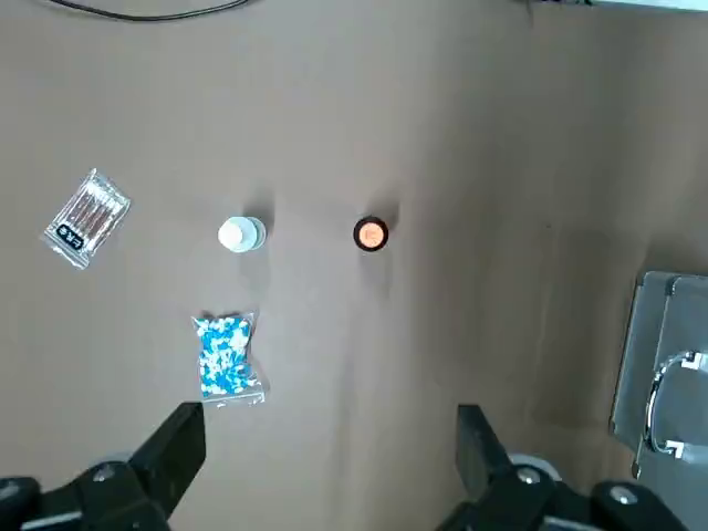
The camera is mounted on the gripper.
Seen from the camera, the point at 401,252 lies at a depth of 61 cm.
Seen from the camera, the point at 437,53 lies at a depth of 58 cm.
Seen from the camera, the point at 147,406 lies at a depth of 64 cm.
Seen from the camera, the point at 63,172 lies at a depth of 61 cm.
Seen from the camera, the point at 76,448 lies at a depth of 65 cm.
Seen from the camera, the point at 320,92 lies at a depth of 59 cm.
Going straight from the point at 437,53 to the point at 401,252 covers 28 cm.
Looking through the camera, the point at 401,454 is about 64 cm away.
